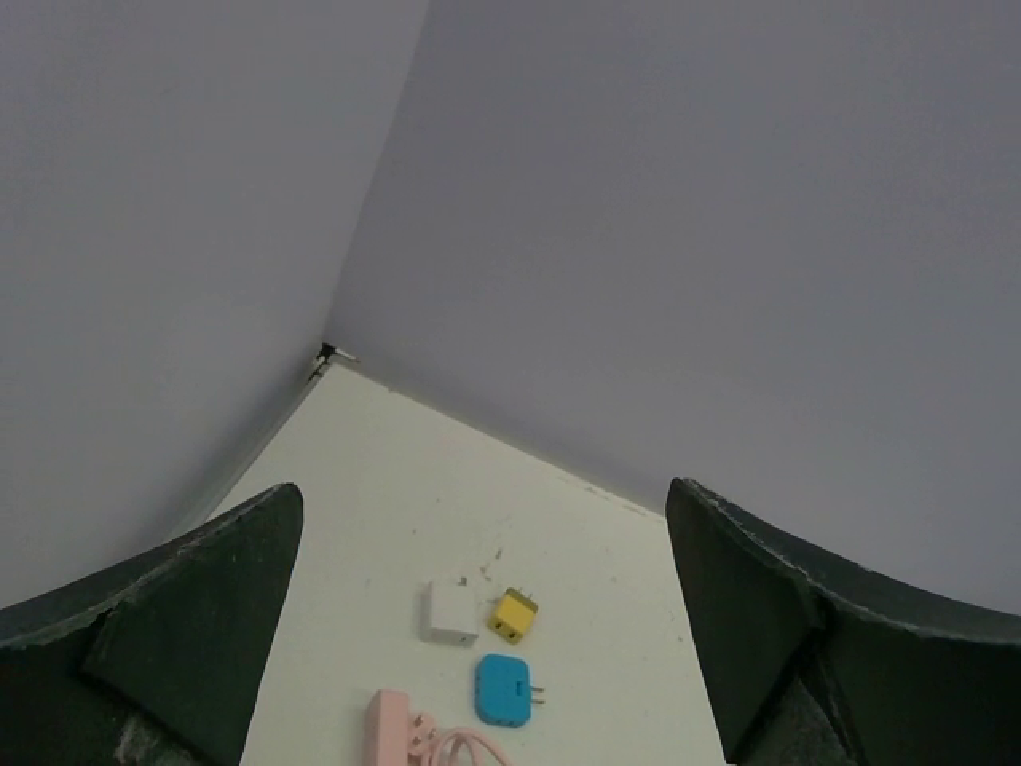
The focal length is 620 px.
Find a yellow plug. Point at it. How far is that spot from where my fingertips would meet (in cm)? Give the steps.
Where the fingertips would meet: pixel (486, 491), depth ≈ 14.8 cm
Yellow plug: pixel (512, 618), depth ≈ 67.4 cm
Ahead = object depth − fingertip depth = 67.4 − 14.8 = 52.6 cm
Right of the fingertips ≈ -0.1 cm
Down from the fingertips ≈ 22.5 cm
Straight-line distance = √(ahead² + right² + down²) = √(52.6² + (-0.1)² + 22.5²) = 57.2 cm
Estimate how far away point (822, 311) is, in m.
0.771
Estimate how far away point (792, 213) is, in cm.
71.3
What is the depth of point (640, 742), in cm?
65.1
